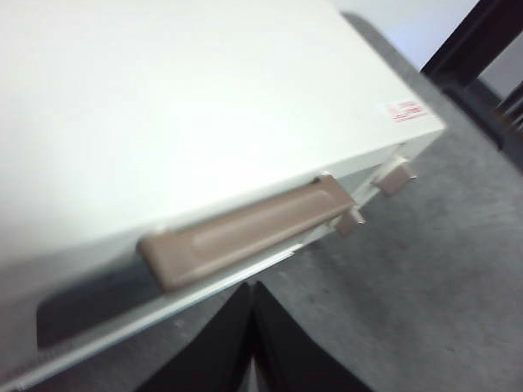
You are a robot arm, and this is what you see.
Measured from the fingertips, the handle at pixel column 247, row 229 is 0.081 metres away.
